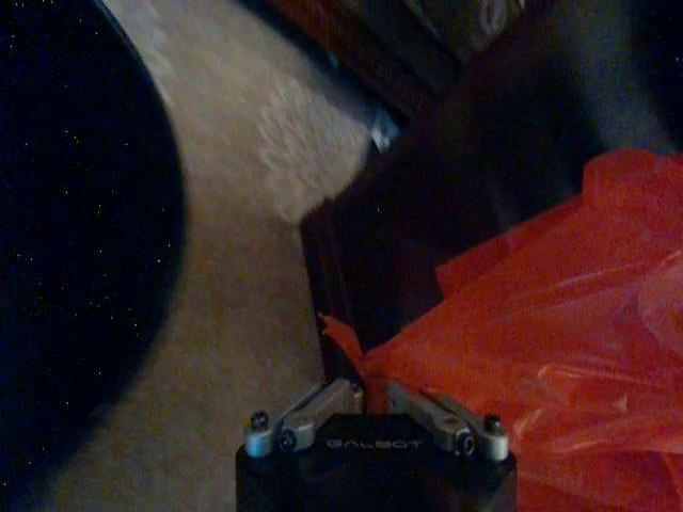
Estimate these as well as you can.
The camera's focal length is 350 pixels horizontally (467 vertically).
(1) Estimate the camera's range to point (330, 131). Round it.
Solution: Depth: 84 cm.
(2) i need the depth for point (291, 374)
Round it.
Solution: It's 51 cm away.
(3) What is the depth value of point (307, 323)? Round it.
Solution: About 57 cm from the camera.
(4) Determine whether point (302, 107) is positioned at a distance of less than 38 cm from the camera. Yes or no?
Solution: No
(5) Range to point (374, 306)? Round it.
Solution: Depth: 53 cm.
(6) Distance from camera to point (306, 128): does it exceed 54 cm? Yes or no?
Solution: Yes
